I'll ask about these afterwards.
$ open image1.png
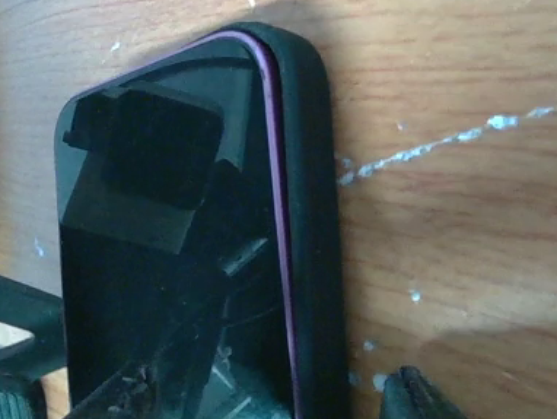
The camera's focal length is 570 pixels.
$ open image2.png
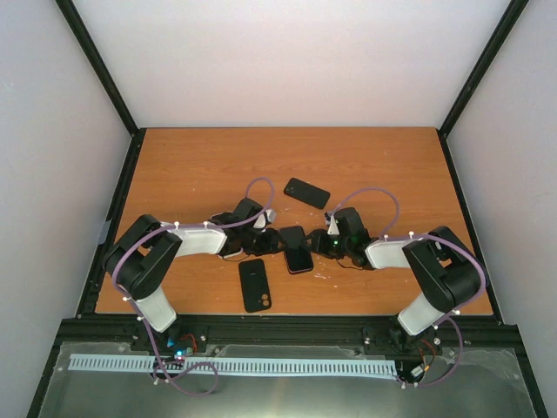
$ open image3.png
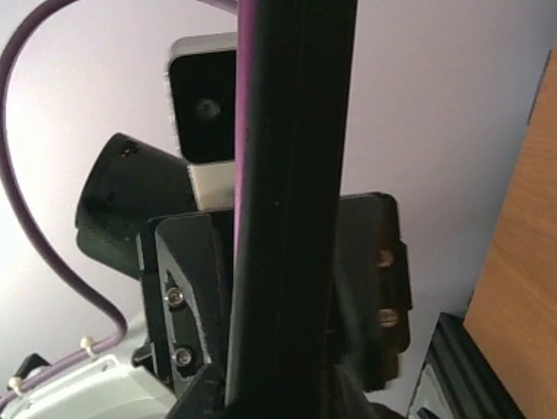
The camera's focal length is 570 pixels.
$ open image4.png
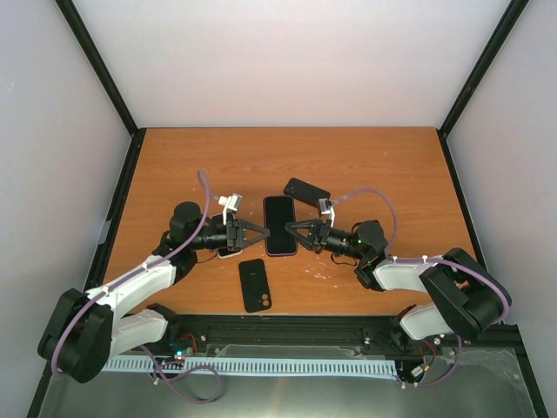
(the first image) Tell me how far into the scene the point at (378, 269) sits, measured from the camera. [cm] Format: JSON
{"result_cm": 10.2}
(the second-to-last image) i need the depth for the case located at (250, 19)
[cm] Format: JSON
{"result_cm": 6.8}
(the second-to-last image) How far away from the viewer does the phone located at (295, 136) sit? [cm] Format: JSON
{"result_cm": 7.1}
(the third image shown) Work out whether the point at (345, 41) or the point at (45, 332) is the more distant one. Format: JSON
{"result": "point at (45, 332)"}
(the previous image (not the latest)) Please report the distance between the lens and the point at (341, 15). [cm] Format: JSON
{"result_cm": 6.8}
